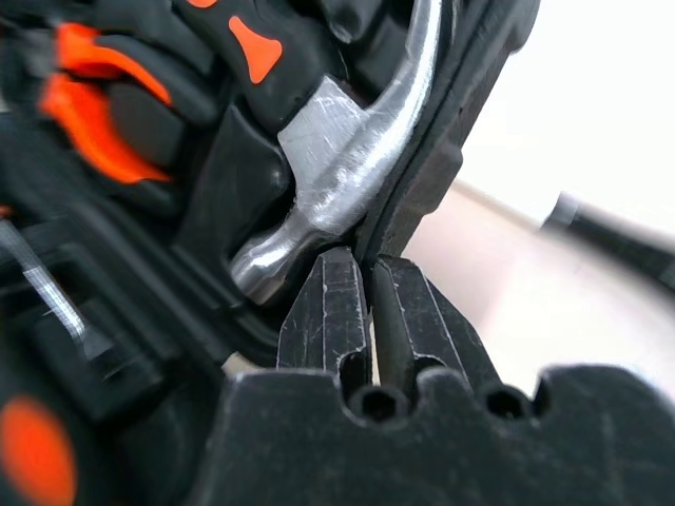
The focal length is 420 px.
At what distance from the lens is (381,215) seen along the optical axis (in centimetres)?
10.2

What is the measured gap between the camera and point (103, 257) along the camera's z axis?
15.1cm

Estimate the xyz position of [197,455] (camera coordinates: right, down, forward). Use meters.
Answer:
(-0.043, 0.065, 0.130)

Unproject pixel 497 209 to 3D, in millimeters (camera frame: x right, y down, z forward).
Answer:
(107, -28, 271)

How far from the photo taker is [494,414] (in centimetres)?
6.2

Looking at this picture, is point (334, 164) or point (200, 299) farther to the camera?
point (200, 299)

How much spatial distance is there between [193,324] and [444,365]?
0.101 m

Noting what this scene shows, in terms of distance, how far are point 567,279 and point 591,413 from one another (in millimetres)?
219

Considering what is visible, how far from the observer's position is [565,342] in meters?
0.212

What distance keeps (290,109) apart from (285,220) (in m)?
0.031

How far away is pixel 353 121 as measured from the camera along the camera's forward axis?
0.103 metres

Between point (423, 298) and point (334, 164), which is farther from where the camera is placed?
point (334, 164)

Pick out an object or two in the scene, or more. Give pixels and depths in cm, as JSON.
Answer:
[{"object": "hammer", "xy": [348, 158], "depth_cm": 10.3}]

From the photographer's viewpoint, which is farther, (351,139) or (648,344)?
(648,344)

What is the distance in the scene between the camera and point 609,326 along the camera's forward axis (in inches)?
8.93

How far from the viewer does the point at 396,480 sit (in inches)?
1.86

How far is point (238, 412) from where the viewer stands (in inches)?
2.25

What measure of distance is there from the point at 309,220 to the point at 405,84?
0.041m
